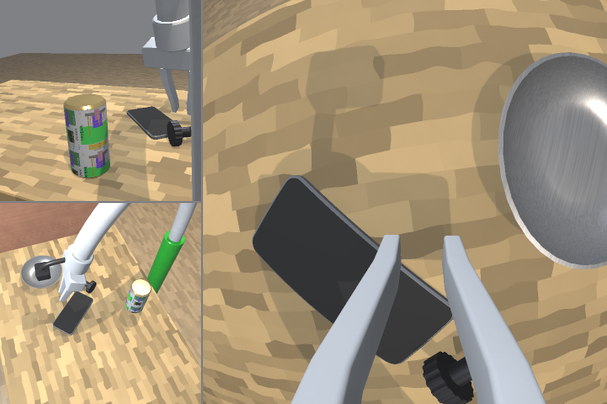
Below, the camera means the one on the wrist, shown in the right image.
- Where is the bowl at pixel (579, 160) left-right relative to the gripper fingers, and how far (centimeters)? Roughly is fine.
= right 12
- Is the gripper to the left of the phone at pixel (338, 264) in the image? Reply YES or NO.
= NO.
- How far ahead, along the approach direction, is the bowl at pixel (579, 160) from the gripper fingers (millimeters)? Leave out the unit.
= 41
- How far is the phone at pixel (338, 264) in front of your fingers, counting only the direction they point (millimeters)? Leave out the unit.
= 13
